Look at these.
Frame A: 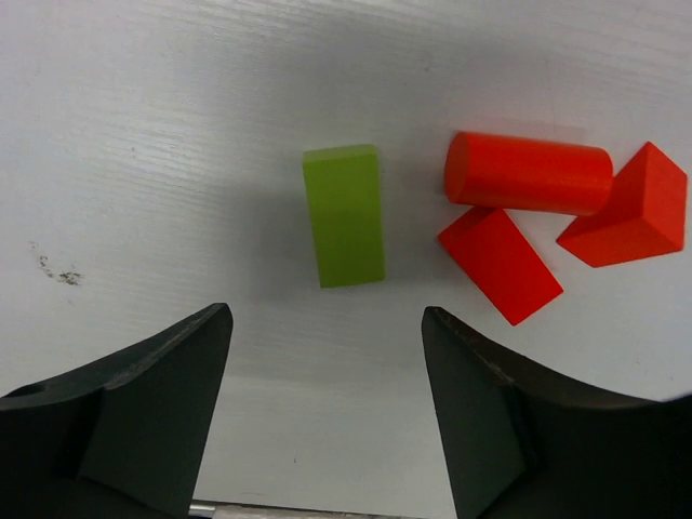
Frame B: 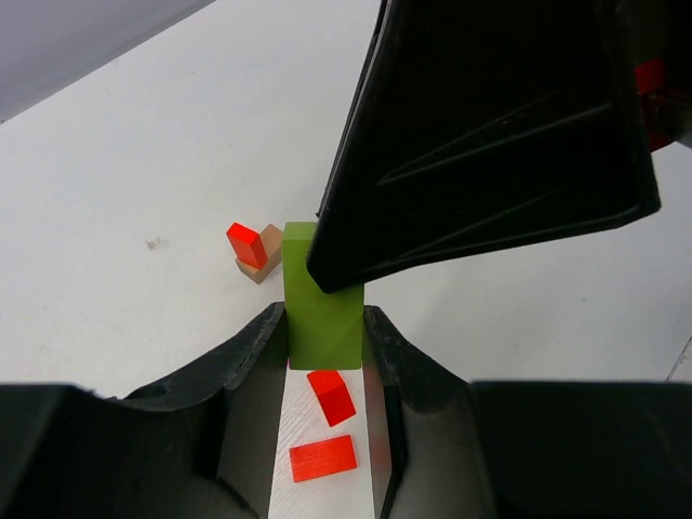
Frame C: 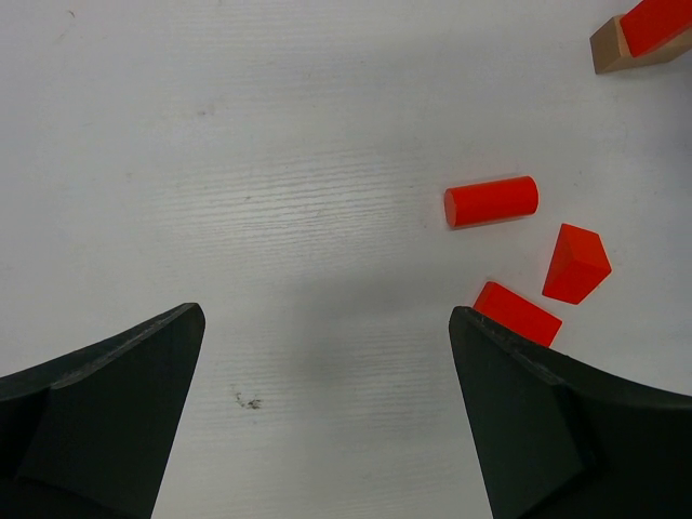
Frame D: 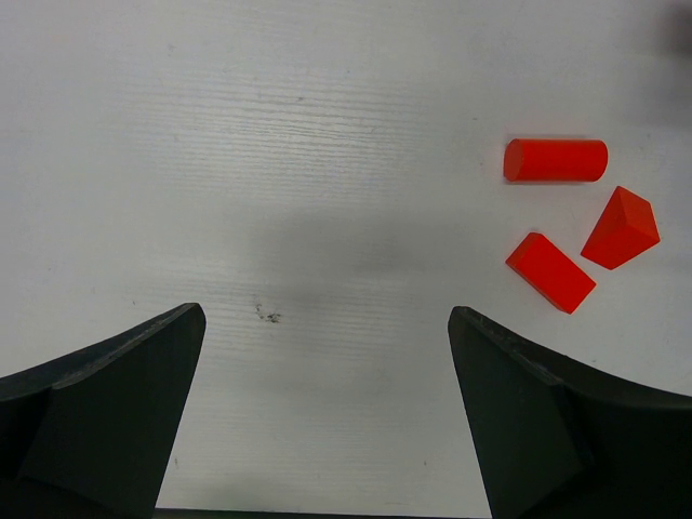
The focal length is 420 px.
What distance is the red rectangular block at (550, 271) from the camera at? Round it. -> around 25 centimeters
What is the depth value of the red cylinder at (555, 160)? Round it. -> around 23 centimeters
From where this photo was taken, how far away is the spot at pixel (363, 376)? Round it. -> around 27 centimeters
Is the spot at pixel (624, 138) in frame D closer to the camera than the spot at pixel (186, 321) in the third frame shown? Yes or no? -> no
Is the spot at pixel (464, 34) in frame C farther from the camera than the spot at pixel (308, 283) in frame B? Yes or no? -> yes
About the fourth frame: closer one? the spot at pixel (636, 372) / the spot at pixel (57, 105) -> the spot at pixel (57, 105)
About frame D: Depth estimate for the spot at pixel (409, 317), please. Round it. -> around 27 centimeters
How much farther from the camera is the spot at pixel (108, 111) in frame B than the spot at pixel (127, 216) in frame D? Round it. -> 25 centimeters
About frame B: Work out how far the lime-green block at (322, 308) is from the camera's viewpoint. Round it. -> around 13 centimeters
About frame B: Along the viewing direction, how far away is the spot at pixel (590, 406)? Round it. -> around 3 centimeters
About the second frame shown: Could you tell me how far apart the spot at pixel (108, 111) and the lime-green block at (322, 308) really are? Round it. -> around 49 centimeters
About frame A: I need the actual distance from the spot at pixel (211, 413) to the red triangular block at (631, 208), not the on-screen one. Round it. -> around 16 centimeters
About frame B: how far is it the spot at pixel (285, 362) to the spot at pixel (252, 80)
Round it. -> around 47 centimeters
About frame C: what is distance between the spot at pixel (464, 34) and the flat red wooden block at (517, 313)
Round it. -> around 18 centimeters
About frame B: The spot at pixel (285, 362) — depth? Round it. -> around 14 centimeters
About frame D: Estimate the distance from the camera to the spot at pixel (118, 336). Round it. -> around 11 centimeters
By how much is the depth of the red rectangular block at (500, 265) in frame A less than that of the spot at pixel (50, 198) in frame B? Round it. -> 28 centimeters
